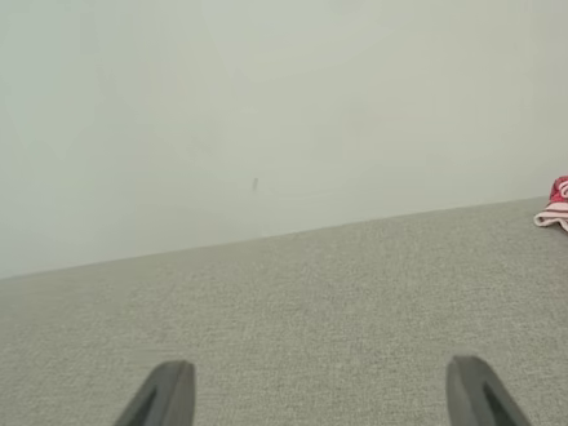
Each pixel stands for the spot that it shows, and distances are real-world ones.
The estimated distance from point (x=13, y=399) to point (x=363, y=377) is 0.19 m.
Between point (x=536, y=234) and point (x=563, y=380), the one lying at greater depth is point (x=536, y=234).
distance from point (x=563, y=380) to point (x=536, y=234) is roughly 0.16 m
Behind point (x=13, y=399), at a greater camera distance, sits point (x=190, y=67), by 0.30 m.
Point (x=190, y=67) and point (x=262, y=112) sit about 0.08 m from each other.
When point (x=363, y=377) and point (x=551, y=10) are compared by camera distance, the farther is point (x=551, y=10).
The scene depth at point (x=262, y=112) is 0.64 m.
